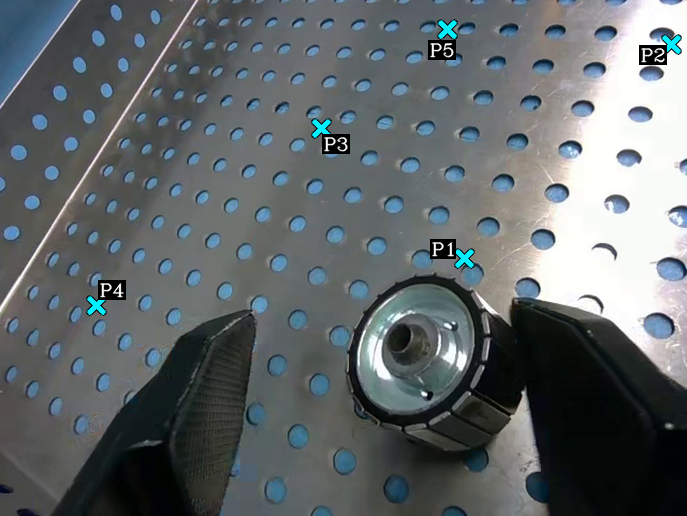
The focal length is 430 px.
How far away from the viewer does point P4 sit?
21.0cm
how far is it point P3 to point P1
9.8cm
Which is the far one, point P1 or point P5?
point P5
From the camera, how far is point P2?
16.2cm
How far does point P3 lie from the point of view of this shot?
20.5cm
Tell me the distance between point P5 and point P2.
9.1cm
